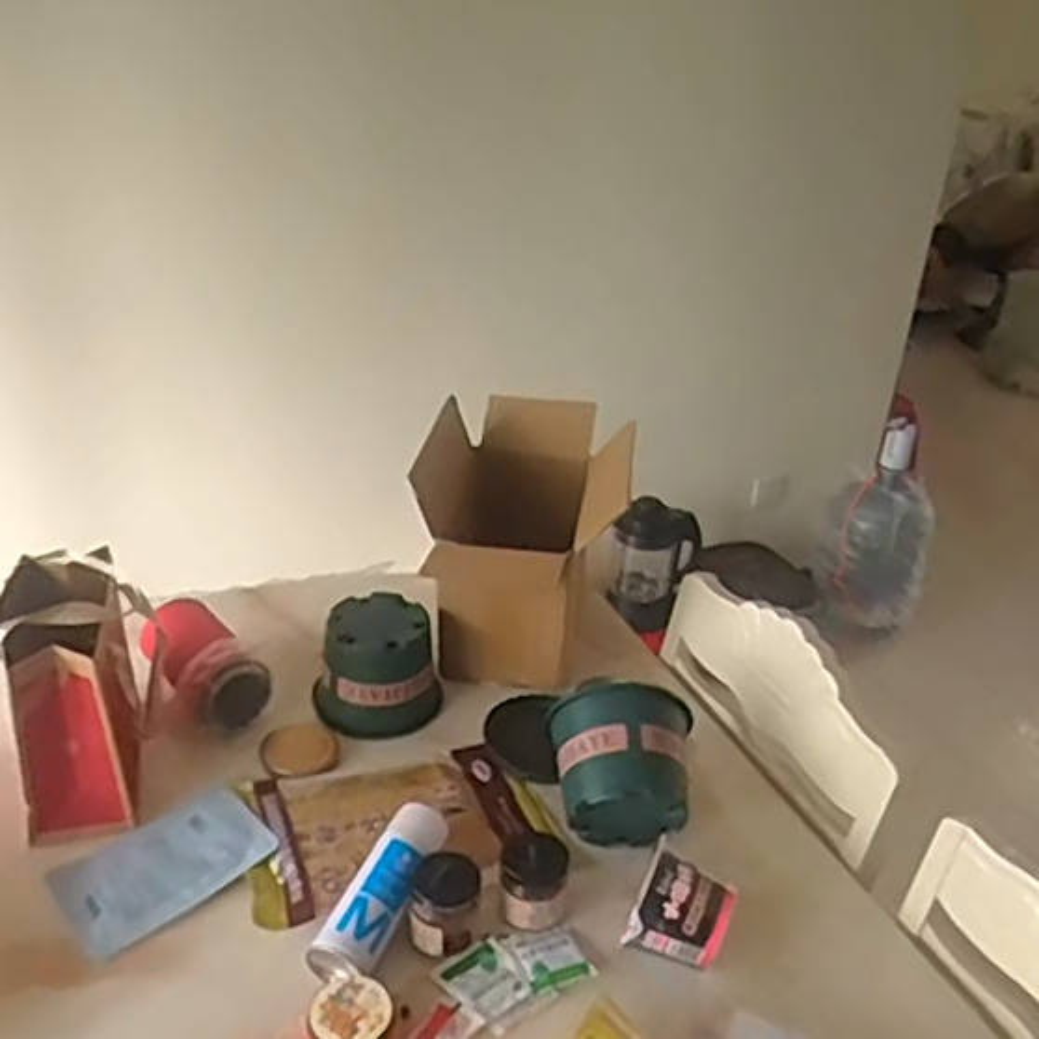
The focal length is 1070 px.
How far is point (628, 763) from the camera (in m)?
0.961
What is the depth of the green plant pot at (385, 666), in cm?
118.6
